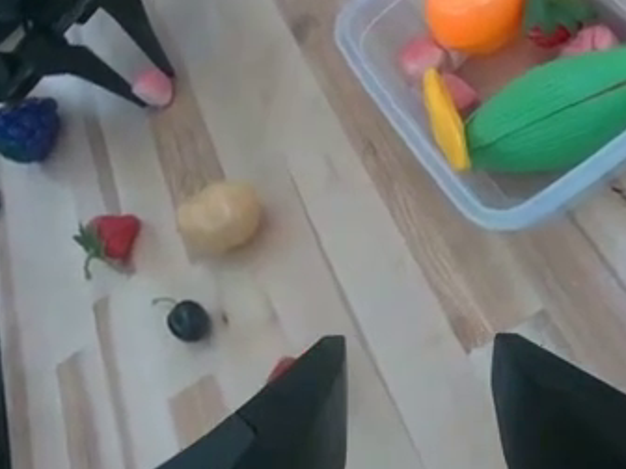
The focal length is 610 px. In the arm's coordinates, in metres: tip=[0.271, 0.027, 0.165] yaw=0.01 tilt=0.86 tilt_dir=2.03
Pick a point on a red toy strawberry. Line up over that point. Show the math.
Red toy strawberry: pixel (557, 13)
Going straight down, the gripper lands at: (578, 442)
Error right in the picture ≈ 0.021 m (measured parallel to the ground, though from here the point appears left of the landing spot)
Error up in the picture ≈ 0.195 m
Picture right, in the arm's axes = (cos(yaw), sin(yaw)) = (cos(0.01), sin(0.01)) = (1.000, 0.010)
Picture up, in the arm's axes = (-sin(yaw), cos(yaw)) = (-0.010, 1.000)
Move = error right × picture right + error up × picture up = 0.021 × (1.000, 0.010) + 0.195 × (-0.010, 1.000) = (0.019, 0.195) m
Goal = tip + move = (0.271, 0.027) + (0.019, 0.195) = (0.290, 0.222) m
Length of the move = √(0.019² + 0.195²) = 0.196 m
Lined up to begin with (within 0.02 m)? 0.196 ≥ 0.02, so no
